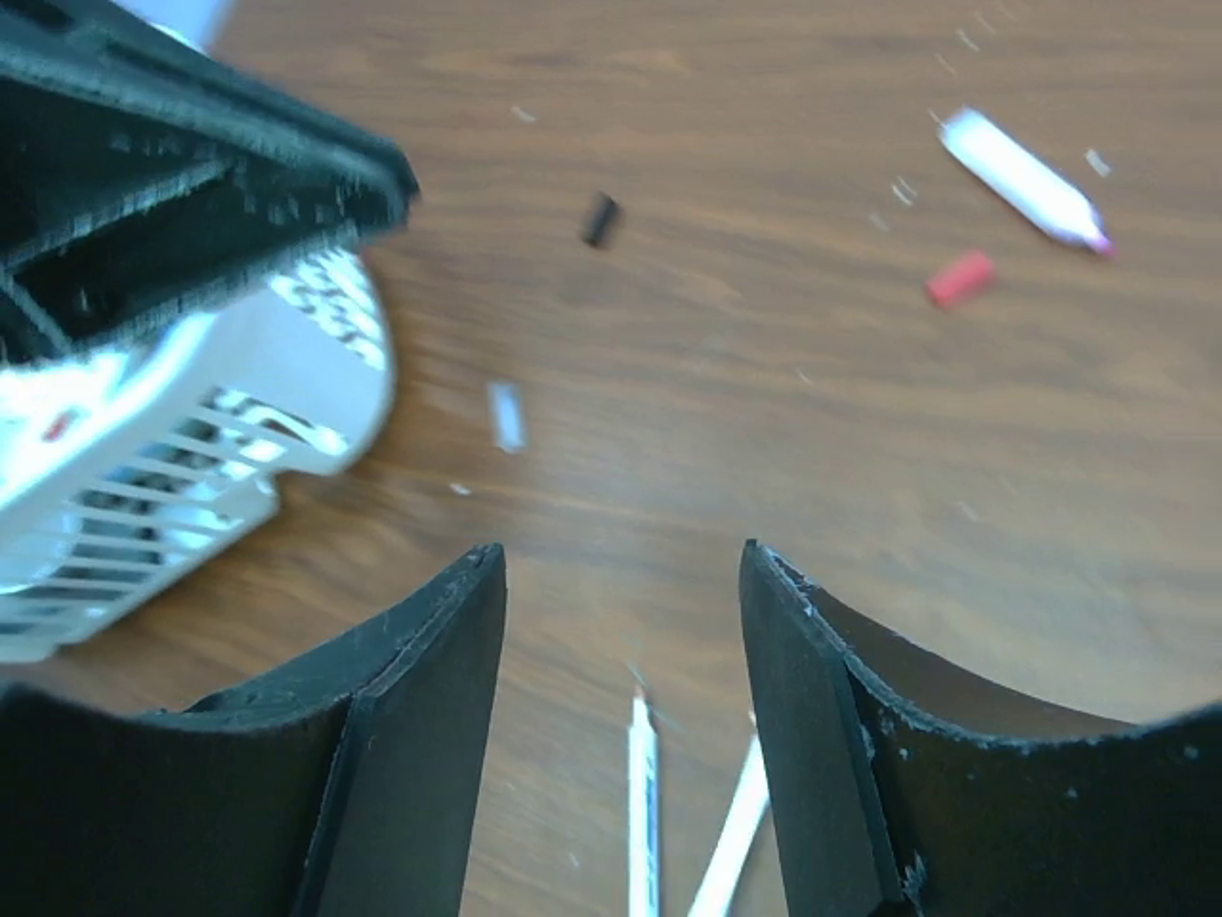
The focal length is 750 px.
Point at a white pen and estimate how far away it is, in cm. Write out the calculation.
Position in the image: (1024, 182)
Endpoints: (1014, 205), (1045, 166)
Size in the image = sqrt((1045 - 1014)^2 + (205 - 166)^2) = 50 px
Actual size ≈ 2.4 cm
Depth = focal length * actual size / size in the image = 750 * 2.4 / 50 = 36.0 cm
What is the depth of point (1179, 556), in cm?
31.7
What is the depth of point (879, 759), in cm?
6.7
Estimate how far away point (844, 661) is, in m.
0.088
